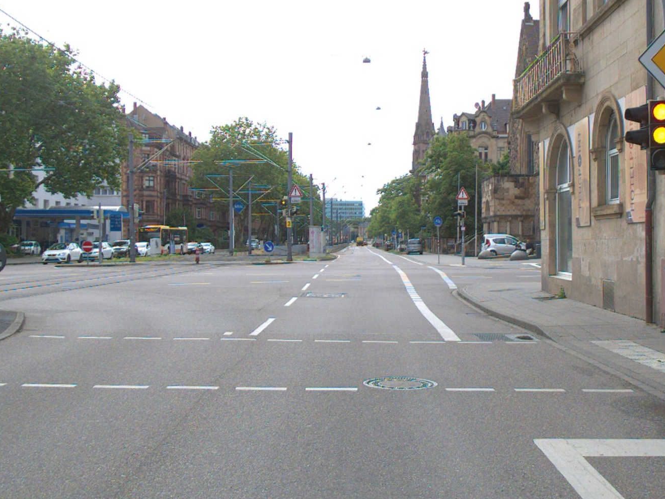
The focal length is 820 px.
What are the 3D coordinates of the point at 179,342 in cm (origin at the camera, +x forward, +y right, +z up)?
(1172, -216, -124)

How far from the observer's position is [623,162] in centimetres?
1483

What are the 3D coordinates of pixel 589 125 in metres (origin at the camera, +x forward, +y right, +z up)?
(17.00, 5.43, 2.51)

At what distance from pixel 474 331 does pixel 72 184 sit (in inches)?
2667

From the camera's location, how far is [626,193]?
1469cm

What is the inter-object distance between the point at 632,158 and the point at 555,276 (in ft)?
20.9

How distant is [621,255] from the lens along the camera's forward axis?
15.1 meters

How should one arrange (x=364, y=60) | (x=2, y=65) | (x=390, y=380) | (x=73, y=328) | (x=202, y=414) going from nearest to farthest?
(x=202, y=414) < (x=390, y=380) < (x=73, y=328) < (x=364, y=60) < (x=2, y=65)

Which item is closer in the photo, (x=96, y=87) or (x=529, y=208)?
(x=529, y=208)

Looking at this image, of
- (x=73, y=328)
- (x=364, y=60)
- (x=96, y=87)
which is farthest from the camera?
(x=96, y=87)

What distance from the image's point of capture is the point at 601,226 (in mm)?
16282

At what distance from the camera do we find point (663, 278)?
12931mm

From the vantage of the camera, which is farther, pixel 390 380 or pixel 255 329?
pixel 255 329

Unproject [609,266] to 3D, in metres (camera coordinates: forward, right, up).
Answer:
(15.84, 5.44, -0.33)

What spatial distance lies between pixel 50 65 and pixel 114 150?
8964 millimetres

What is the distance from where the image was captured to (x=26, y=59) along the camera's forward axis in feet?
230

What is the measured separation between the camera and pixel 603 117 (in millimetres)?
16186

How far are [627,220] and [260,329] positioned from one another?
6890mm

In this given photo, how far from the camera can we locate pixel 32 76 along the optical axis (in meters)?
68.0

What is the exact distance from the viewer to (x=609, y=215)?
51.5 feet

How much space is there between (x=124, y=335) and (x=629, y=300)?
879 cm

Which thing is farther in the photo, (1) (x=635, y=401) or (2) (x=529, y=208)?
(2) (x=529, y=208)

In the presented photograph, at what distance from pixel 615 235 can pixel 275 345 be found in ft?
24.6
